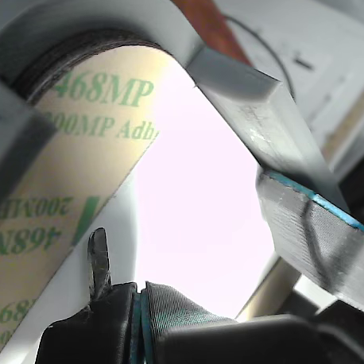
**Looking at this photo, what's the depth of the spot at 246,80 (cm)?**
The spot at 246,80 sits about 11.0 cm away.

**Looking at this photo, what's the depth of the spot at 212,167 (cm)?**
Somewhere near 13.5 cm.

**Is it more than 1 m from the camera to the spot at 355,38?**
Yes.

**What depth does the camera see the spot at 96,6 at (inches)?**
Somewhere near 3.6 in.

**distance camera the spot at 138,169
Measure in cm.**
The camera is 11.4 cm from the spot at 138,169.

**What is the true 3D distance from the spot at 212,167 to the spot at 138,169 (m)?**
~0.027 m

